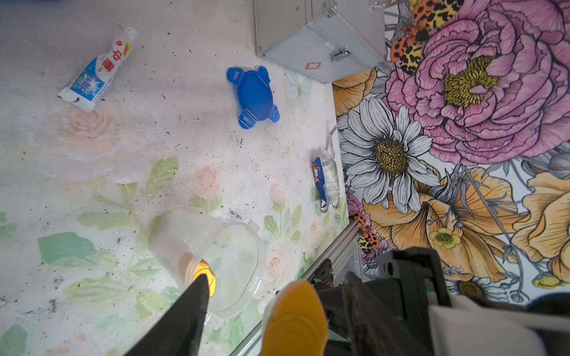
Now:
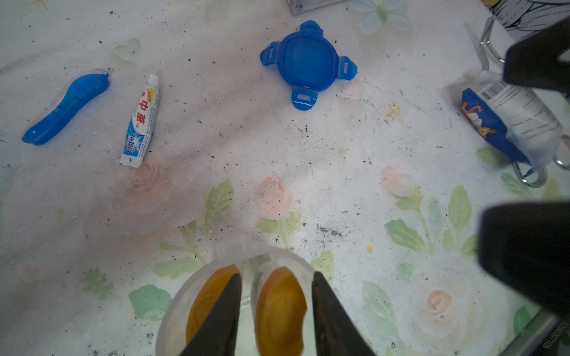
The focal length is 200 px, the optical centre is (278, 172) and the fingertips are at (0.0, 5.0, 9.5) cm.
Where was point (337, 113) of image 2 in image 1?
[261, 139]
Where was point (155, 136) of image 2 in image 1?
[113, 87]
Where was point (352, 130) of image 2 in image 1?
[265, 154]
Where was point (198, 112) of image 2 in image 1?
[165, 88]
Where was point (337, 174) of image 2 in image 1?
[249, 179]
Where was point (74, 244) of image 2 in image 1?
out of view
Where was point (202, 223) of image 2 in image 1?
[143, 186]
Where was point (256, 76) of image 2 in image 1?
[220, 84]
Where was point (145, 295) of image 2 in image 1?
[60, 242]
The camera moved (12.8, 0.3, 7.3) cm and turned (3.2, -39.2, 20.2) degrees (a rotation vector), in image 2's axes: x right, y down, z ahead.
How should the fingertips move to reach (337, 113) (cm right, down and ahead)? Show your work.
Same point in image 1: (261, 139)
Lens distortion: small
With the camera's turn undone = (261, 139) rotated by (-3.2, 39.2, -20.2) degrees = (399, 127)
Shift in x = 399 - 337 = 62 px
Pixels from centre = 399 - 278 = 121 px
Depth = (focal length * move right - pixels from centre * move ahead) / shift = (200 * 12.8 - 121 * 7.3) / 62 = (2560 - 883.3) / 62 = 1676.7 / 62 = 27.0 cm
Right of the camera: about 8.0 cm
Down from the camera: about -7.6 cm
From the fingertips = (right, down, depth) - fingertips = (8.0, -7.6, 27.0) - (0.0, 5.0, 9.5) = (8.0, -12.6, 17.5) cm
Between the fingers? no
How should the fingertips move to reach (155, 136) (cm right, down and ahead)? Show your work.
Same point in image 1: (113, 87)
Lens distortion: small
With the camera's turn undone = (113, 87) rotated by (-3.2, 39.2, -20.2) degrees = (264, 144)
Shift in x = 264 - 155 = 109 px
Pixels from centre = 264 - 278 = -14 px
Depth = (focal length * move right - pixels from centre * move ahead) / shift = (200 * 12.8 - (-14) * 7.3) / 109 = (2560 - (-102.2)) / 109 = 2662.2 / 109 = 24.4 cm
Right of the camera: about -15.0 cm
Down from the camera: about -4.1 cm
From the fingertips = (right, down, depth) - fingertips = (-15.0, -4.1, 24.4) - (0.0, 5.0, 9.5) = (-15.0, -9.1, 14.9) cm
Between the fingers? no
